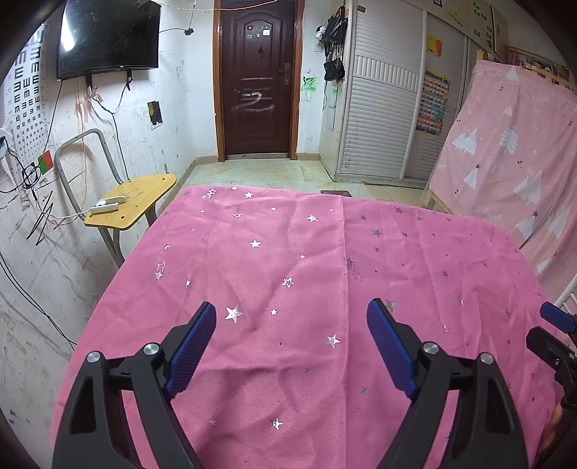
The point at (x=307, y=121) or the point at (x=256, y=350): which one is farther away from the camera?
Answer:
the point at (x=307, y=121)
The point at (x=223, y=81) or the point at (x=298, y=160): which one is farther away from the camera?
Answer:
the point at (x=298, y=160)
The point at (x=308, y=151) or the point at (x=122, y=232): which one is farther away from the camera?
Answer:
the point at (x=308, y=151)
